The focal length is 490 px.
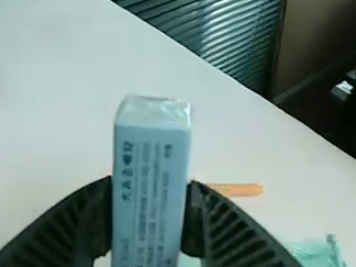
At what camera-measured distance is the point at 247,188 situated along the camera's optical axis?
1.604 ft

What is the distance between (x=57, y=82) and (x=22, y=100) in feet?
0.162

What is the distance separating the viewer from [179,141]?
0.122 meters

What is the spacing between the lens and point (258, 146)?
1.765 feet

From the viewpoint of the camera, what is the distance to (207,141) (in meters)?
0.537

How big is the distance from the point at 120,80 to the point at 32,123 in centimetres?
12.2

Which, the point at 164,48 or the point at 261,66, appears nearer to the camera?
the point at 164,48

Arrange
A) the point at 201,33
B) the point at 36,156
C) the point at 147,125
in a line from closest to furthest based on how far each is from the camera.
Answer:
the point at 147,125
the point at 36,156
the point at 201,33

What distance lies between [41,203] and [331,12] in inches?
39.89

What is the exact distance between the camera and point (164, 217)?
128 mm

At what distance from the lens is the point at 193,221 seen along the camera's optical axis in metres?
0.129

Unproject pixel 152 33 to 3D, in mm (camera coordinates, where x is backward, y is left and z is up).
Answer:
(-680, 36, 138)

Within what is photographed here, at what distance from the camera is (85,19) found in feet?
2.257

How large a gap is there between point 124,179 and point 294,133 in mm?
460

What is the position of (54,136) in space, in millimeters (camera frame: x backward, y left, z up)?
(-515, 129, -3)

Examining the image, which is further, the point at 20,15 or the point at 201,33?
the point at 201,33

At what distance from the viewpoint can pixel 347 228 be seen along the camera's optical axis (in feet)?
1.536

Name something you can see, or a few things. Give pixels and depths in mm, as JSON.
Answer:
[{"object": "pale blue eraser", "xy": [147, 218], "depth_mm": 128}]
